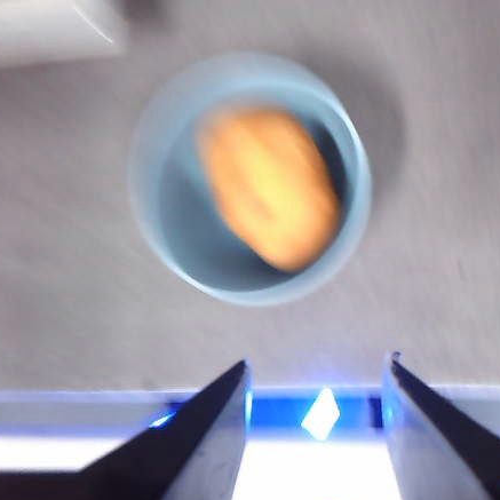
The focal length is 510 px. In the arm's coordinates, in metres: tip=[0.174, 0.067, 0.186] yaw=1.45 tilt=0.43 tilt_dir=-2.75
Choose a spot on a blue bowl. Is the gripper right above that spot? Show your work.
Blue bowl: pixel (184, 231)
Spot straight below the gripper: (385, 318)
Offset right in the image ≈ -0.108 m
Offset up in the image ≈ 0.049 m
Image right, in the arm's axes = (cos(yaw), sin(yaw)) = (cos(1.45), sin(1.45)) = (0.121, 0.993)
Image up, in the arm's axes = (-sin(yaw), cos(yaw)) = (-0.993, 0.121)
Move = offset right × image right + offset up × image up = -0.108 × (0.121, 0.993) + 0.049 × (-0.993, 0.121) = (-0.062, -0.101) m
New position = tip + move = (0.174, 0.067) + (-0.062, -0.101) = (0.112, -0.034) m
Distance to move = √((-0.062)² + (-0.101)²) = 0.119 m
Lined up (within 0.02 m)? 0.119 ≥ 0.02, so no
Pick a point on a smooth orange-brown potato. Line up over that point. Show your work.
Smooth orange-brown potato: pixel (274, 193)
Spot straight below the gripper: (385, 318)
Offset right in the image ≈ -0.050 m
Offset up in the image ≈ 0.066 m
Image right, in the arm's axes = (cos(yaw), sin(yaw)) = (cos(1.45), sin(1.45)) = (0.121, 0.993)
Image up, in the arm's axes = (-sin(yaw), cos(yaw)) = (-0.993, 0.121)
Move = offset right × image right + offset up × image up = -0.050 × (0.121, 0.993) + 0.066 × (-0.993, 0.121) = (-0.072, -0.042) m
New position = tip + move = (0.174, 0.067) + (-0.072, -0.042) = (0.102, 0.025) m
Distance to move = √((-0.072)² + (-0.042)²) = 0.083 m
Lined up already (within 0.02 m)? 0.083 ≥ 0.02, so no
